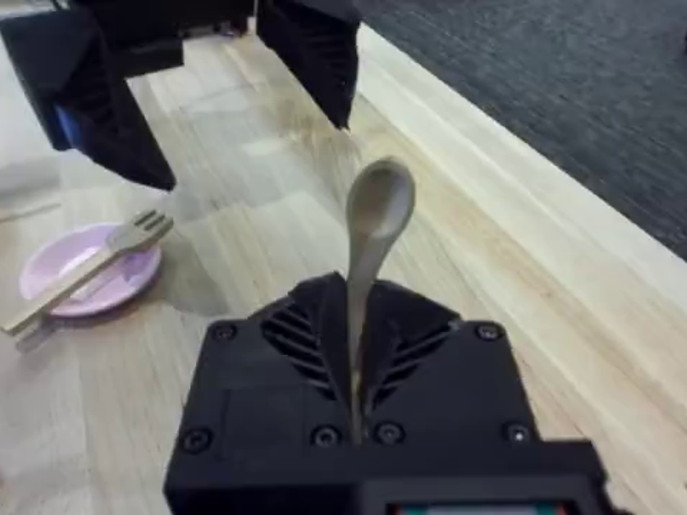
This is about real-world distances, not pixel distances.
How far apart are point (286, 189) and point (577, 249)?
208 mm

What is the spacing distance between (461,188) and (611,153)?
1.941 meters

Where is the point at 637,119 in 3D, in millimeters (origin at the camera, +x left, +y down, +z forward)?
(-1272, -599, 2234)

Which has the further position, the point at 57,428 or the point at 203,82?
the point at 203,82

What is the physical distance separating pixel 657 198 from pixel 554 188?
172.1 centimetres

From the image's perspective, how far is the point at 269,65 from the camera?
554mm

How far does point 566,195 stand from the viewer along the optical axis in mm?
386

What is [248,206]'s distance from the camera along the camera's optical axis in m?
0.378

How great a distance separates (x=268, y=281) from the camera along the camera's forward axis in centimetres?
32.4

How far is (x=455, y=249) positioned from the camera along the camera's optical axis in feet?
1.127

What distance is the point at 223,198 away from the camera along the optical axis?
385 mm

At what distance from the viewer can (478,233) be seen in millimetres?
354

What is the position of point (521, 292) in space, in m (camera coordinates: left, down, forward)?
(-0.108, 0.021, 0.315)

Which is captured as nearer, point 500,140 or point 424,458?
point 424,458

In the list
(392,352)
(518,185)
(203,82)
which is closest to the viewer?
(392,352)

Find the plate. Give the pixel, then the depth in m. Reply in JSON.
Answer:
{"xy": [102, 279], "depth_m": 0.317}

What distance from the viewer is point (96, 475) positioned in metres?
0.237

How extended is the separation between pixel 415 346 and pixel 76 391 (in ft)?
0.672

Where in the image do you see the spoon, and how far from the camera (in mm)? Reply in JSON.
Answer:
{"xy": [374, 243], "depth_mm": 181}
